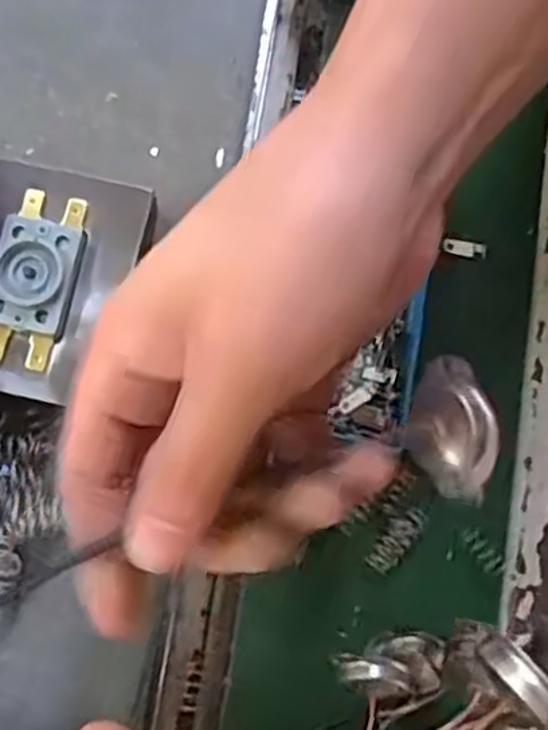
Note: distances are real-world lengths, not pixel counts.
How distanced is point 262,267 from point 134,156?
0.463ft

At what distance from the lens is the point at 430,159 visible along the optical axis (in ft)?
0.65

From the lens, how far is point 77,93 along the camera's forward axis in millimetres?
306

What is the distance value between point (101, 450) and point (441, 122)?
0.12 meters

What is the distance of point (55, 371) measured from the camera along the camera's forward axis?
0.27 metres

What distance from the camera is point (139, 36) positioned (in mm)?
312

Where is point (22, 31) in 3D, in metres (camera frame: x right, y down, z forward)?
(-0.100, -0.133, 0.306)

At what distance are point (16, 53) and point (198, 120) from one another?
0.253 feet

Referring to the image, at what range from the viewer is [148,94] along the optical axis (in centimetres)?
30.9

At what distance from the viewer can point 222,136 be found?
1.018 ft

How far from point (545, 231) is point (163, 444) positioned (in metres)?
0.22

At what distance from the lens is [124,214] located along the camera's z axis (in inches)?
10.99

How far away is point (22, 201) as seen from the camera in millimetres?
275

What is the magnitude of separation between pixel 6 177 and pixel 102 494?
0.13m

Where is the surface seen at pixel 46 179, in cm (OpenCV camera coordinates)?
(-8.0, -6.6, 27.7)

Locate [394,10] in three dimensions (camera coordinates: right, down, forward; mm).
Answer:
(27, -82, 186)

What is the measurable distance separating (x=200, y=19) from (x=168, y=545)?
21.7cm

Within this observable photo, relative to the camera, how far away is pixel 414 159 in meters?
0.20
